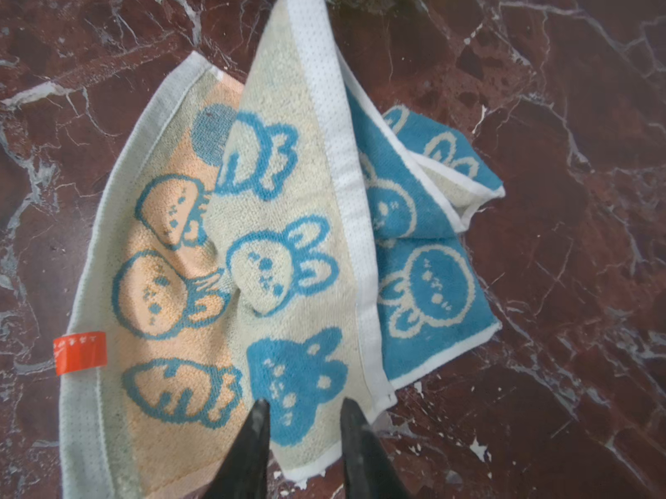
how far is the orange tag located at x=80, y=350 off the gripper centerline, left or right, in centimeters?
left by 11.3 cm
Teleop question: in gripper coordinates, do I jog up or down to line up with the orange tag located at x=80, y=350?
down
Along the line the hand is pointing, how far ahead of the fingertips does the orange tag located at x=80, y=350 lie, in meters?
approx. 0.049 m
